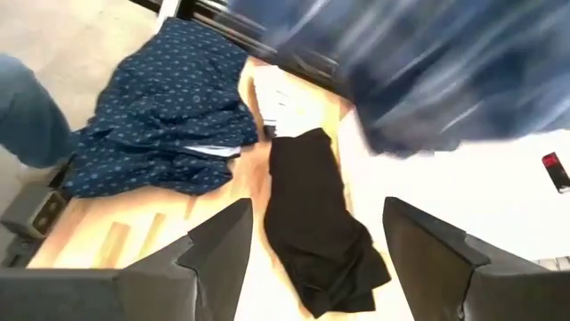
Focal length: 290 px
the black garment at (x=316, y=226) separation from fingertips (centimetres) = 30.3
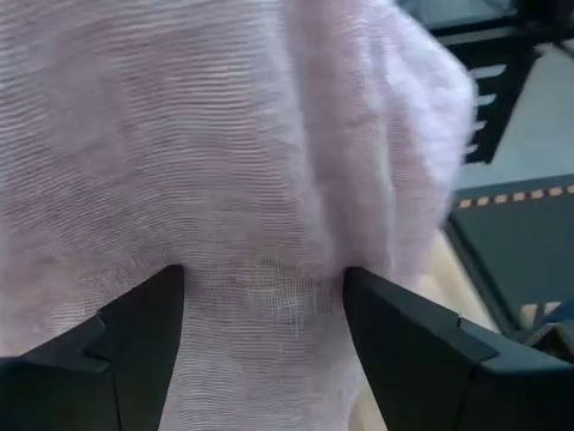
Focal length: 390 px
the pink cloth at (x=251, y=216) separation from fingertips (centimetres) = 2.0
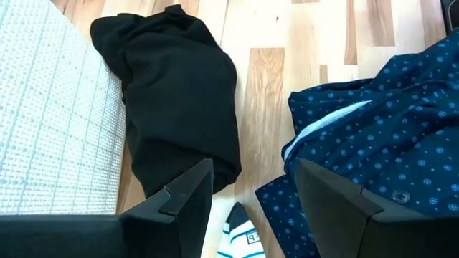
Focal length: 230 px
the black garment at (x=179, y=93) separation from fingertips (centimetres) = 14.2
